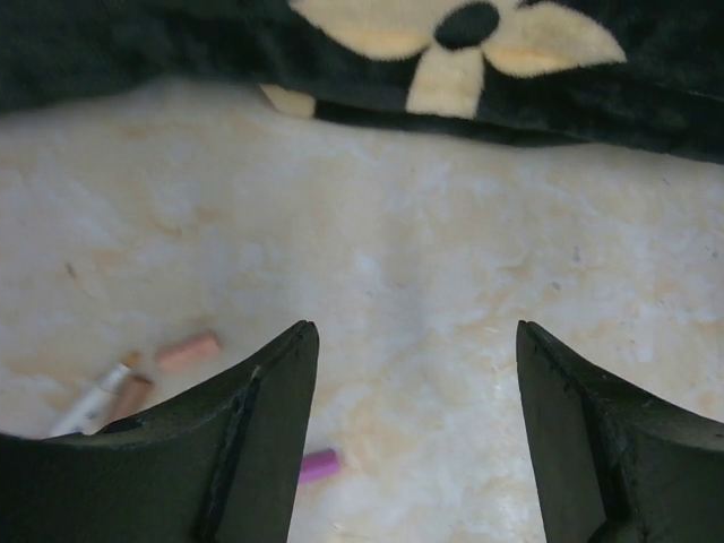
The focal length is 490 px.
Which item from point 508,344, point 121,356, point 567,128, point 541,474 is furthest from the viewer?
point 508,344

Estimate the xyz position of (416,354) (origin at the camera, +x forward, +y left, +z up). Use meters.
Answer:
(0.281, -0.032, -0.048)

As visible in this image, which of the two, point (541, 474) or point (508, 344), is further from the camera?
point (508, 344)

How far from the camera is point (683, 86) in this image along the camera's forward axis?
0.215m

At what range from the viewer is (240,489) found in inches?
3.48

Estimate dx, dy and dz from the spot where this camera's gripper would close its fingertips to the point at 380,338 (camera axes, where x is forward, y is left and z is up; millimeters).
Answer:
(132, 6, -19)

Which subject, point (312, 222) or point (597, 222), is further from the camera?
point (597, 222)

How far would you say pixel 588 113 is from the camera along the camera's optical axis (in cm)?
23.5

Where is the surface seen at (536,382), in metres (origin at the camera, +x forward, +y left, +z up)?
(0.119, -0.044, -0.028)

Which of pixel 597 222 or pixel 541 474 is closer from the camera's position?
pixel 541 474

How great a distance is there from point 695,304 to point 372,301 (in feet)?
0.719

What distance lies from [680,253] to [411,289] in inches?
7.49

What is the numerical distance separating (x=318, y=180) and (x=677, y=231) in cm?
24.3

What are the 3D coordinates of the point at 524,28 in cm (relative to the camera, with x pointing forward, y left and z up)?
(20.5, -7.0, 10.6)

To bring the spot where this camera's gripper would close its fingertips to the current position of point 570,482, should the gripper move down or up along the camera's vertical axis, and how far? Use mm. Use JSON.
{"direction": "down", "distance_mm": 22}

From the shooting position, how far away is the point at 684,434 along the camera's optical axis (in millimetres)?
63

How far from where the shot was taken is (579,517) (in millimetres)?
88

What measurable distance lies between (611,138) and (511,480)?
200 mm

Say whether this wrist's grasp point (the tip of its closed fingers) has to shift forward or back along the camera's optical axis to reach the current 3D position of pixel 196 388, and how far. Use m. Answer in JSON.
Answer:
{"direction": "back", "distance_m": 0.051}

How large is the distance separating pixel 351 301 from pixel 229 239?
76 millimetres

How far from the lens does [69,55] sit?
221 millimetres

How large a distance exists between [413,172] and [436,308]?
8.4cm

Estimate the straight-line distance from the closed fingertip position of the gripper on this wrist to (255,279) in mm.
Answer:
150

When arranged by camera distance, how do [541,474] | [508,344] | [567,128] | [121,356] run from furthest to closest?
[508,344] → [121,356] → [567,128] → [541,474]

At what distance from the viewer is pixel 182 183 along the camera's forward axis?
28.1 centimetres

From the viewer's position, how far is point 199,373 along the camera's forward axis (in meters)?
0.268

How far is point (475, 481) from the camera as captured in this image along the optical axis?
274 mm
